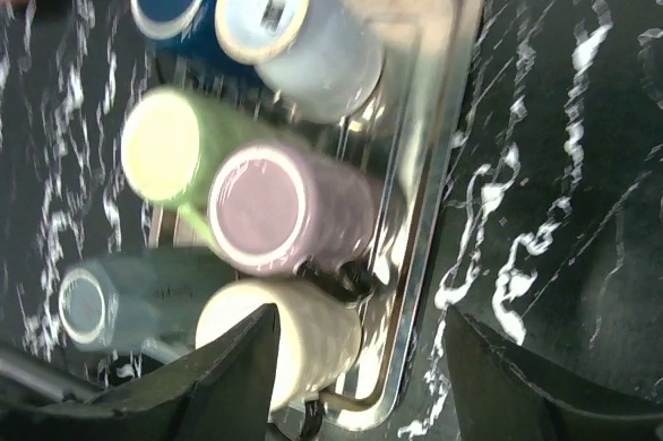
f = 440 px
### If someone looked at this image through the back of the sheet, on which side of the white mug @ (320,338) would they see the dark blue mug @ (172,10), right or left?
Right.

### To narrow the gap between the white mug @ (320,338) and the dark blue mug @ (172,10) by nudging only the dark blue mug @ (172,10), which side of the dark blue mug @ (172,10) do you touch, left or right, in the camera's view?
Left.

